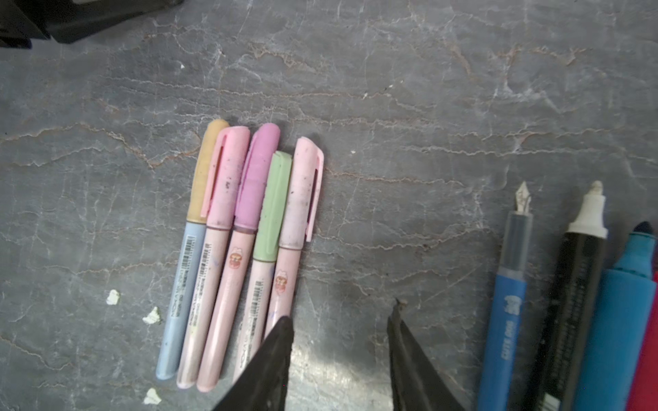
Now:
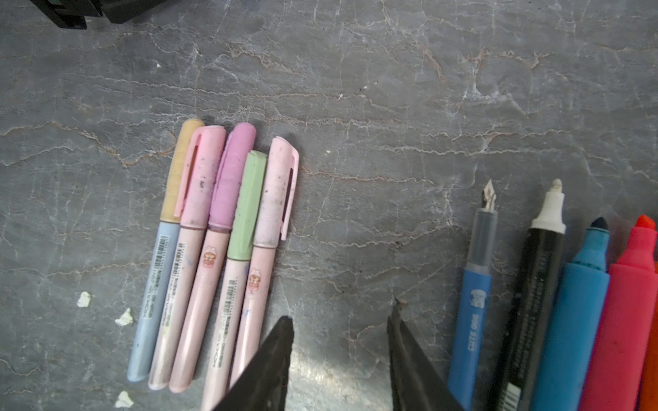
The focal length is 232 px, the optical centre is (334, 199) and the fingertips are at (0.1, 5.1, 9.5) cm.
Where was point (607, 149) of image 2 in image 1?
[650, 149]
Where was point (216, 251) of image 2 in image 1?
[242, 252]
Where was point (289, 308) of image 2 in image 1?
[314, 310]
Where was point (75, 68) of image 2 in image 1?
[102, 70]
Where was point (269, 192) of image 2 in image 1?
[295, 193]
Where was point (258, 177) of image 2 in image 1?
[284, 178]
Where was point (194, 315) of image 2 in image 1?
[220, 315]
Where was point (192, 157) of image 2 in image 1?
[218, 157]
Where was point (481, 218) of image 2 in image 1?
[515, 221]
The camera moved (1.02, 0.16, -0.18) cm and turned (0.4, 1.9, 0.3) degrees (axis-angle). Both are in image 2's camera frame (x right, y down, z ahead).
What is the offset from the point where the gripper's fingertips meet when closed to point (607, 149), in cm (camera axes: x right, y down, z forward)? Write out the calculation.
Match in image 1: (650, 149)
Lens distortion: small, but non-square pixels can throw off triangulation
Estimated depth ≈ 12.7 cm
Right of the camera = (x − centre x) × depth ÷ focal length = (607 − 334) × 12.7 ÷ 232 = 14.9 cm
Down from the camera = (y − centre y) × depth ÷ focal length = (149 − 199) × 12.7 ÷ 232 = -2.7 cm
Offset = (right, down, depth) − fingertips = (14.9, -2.7, 12.7) − (0.1, 5.1, 9.5) = (14.8, -7.8, 3.2) cm
Between the fingers? no
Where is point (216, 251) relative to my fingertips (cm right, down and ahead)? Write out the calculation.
Match in image 1: (242, 252)
Lens distortion: small
Corrected for the turn = (242, 252) rotated by (-0.4, -1.9, -0.3) degrees = (233, 255)
Shift in x = 233 − 216 = 17 px
Pixels from centre = 233 − 334 = -101 px
Depth = (focal length × move right − pixels from centre × move ahead) ÷ shift = (232 × 1.02 − (-101) × (-0.18)) ÷ 17 = (236.64 − 18.18) ÷ 17 = 218.46 ÷ 17 = 12.9 cm
Right of the camera ≈ -6.6 cm
Down from the camera ≈ 2.7 cm
Offset = (right, down, depth) − fingertips = (-6.6, 2.7, 12.9) − (0.1, 5.1, 9.5) = (-6.7, -2.4, 3.4) cm
Between the fingers? no
